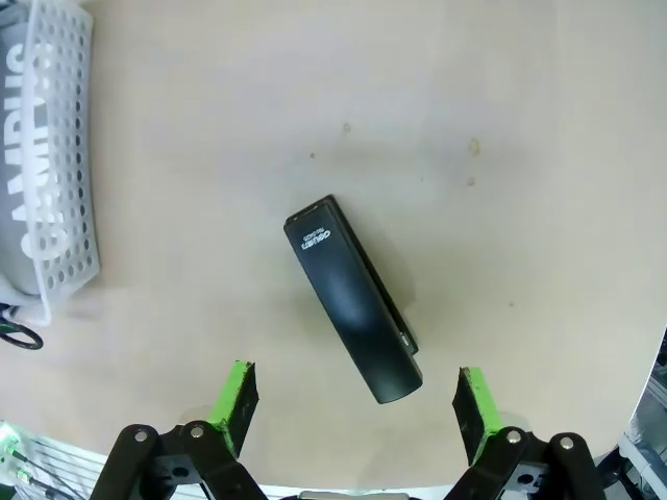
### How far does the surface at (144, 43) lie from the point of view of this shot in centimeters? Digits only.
19.8

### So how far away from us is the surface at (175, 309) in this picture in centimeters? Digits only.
24.7

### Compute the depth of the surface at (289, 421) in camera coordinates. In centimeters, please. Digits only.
27.1

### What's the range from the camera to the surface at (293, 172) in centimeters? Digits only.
21.9

